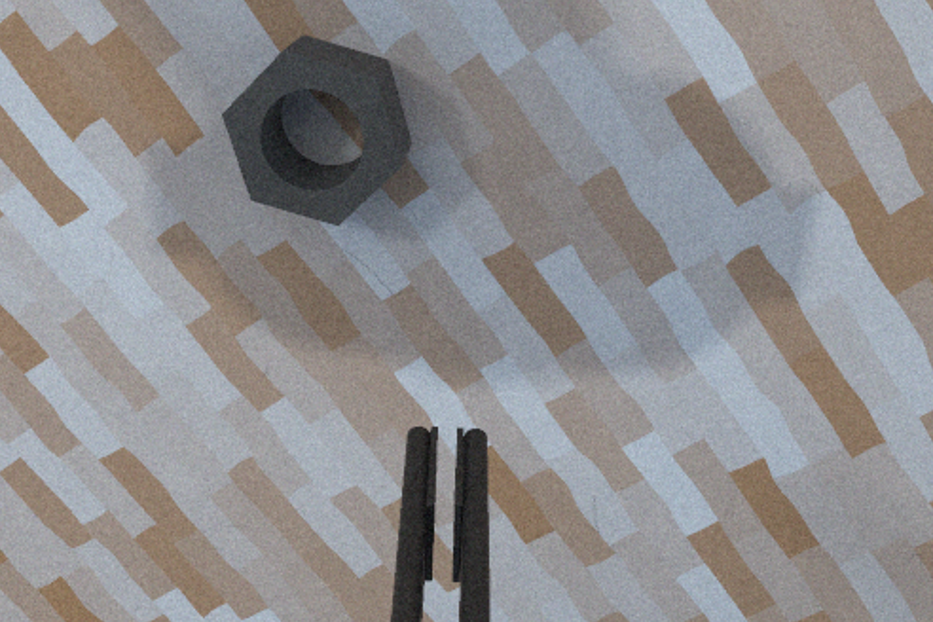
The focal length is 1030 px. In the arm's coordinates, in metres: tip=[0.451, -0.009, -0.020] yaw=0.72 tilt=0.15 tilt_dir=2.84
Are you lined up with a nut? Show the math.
Nut: pixel (296, 173)
Where the gripper would land: (479, 273)
Gap right in the image: about -0.038 m
Gap up in the image: about 0.024 m
Image right, in the arm's axes = (cos(yaw), sin(yaw)) = (cos(0.72), sin(0.72)) = (0.752, 0.659)
Image up, in the arm's axes = (-sin(yaw), cos(yaw)) = (-0.659, 0.752)
Move = gap right * image right + gap up * image up = -0.038 * (0.752, 0.659) + 0.024 * (-0.659, 0.752) = (-0.044, -0.007) m
Target = tip + move = (0.451, -0.009) + (-0.044, -0.007) = (0.407, -0.016) m
Length of the move = sqrt((-0.044)^2 + (-0.007)^2) = 0.045 m
Lined up (within 0.02 m)? 0.045 >= 0.02, so no
